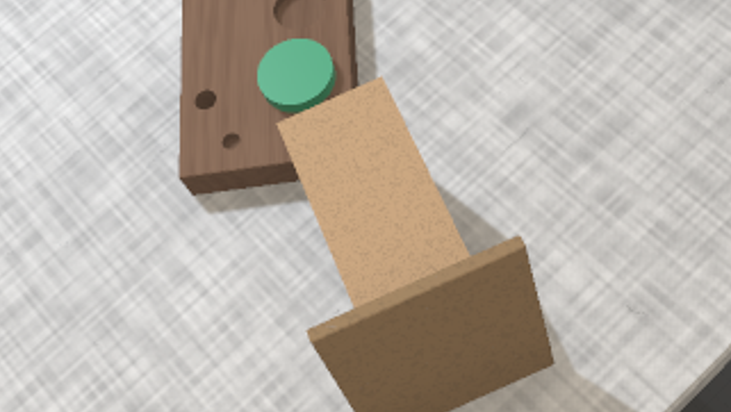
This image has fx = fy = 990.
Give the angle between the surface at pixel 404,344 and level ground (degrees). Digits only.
76
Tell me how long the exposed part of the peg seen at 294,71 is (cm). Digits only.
0.7
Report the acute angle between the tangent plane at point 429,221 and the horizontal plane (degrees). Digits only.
0
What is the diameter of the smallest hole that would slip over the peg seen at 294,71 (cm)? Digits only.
3.6
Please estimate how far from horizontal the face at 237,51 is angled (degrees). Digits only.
0
